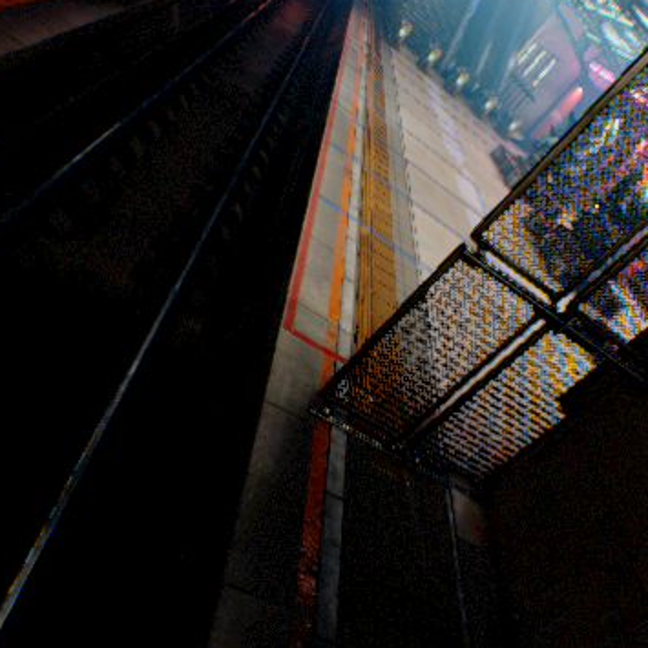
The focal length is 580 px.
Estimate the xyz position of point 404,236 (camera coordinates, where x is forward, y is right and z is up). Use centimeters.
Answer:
(1194, 170, 182)

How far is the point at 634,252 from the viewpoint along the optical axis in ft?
17.2

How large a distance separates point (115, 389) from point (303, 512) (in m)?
2.39

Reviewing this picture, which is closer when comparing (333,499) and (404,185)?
(333,499)

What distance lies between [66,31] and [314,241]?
4939mm

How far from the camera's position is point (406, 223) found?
495 inches

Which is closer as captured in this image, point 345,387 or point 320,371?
point 345,387

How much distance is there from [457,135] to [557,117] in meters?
17.9

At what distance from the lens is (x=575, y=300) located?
18.3ft

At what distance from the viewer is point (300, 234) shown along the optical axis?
9.28m

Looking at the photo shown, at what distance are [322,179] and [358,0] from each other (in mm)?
30339

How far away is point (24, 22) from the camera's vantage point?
850 cm

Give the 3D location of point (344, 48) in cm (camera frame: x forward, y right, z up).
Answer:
(2219, 85, 1059)

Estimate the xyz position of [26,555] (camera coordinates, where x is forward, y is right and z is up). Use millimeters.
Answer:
(4666, -2266, -1776)

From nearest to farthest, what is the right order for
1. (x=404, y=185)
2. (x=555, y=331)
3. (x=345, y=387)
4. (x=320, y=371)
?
(x=555, y=331) < (x=345, y=387) < (x=320, y=371) < (x=404, y=185)

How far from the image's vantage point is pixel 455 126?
83.5ft

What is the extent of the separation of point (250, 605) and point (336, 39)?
26521 mm

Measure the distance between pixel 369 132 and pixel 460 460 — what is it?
11267 mm

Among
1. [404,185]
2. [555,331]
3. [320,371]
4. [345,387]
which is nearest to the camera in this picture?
[555,331]

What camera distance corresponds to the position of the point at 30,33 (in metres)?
8.39

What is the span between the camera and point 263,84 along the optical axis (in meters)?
17.1

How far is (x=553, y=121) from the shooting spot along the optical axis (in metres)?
37.9
